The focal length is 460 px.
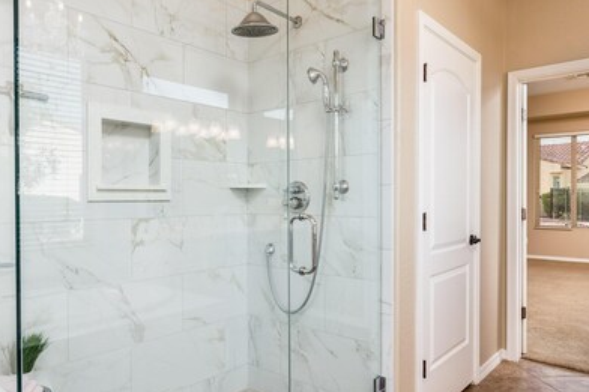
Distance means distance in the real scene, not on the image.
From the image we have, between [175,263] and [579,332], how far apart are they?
386cm

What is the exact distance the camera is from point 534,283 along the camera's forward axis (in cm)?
677

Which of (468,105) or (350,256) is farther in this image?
(468,105)

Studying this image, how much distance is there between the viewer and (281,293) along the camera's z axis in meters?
2.16

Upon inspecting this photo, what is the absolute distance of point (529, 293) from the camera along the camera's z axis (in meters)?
6.06

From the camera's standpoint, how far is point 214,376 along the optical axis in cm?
227

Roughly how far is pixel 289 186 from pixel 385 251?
1.90 ft

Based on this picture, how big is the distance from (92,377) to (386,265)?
1.45 meters

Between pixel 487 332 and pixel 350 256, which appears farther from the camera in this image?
pixel 487 332

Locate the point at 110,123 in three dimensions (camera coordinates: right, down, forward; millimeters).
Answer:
(-820, -316, 1995)

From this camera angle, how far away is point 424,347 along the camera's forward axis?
2.41 metres

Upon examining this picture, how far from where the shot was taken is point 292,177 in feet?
6.87

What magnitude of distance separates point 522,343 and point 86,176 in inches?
132

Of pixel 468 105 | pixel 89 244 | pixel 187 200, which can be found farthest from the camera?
pixel 468 105

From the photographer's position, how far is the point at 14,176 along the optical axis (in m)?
1.09

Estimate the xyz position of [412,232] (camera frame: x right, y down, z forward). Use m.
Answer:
(0.59, 0.19, 2.37)

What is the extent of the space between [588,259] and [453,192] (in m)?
7.07

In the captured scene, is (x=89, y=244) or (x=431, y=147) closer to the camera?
(x=89, y=244)

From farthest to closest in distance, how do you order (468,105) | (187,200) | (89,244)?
(468,105) → (187,200) → (89,244)

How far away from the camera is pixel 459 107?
2.89m

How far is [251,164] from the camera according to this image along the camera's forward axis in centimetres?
228

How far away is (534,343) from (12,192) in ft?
13.5

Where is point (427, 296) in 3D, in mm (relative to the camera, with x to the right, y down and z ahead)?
(699, 543, 2463)
